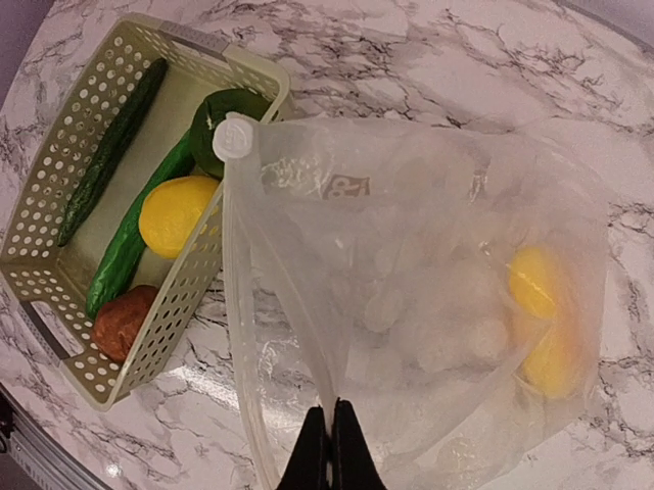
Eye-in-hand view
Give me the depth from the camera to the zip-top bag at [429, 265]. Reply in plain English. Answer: Roughly 10.1 in from the viewpoint.
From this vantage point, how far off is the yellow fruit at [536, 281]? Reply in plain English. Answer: Approximately 9.4 in.
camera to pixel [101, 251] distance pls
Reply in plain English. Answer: Roughly 12.8 in.
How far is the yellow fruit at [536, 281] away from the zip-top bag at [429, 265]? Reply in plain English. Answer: About 3.6 in apart.
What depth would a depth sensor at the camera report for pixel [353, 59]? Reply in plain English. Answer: Close to 11.3 in.
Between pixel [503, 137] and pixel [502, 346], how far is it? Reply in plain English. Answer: About 6.7 in, straight-line.
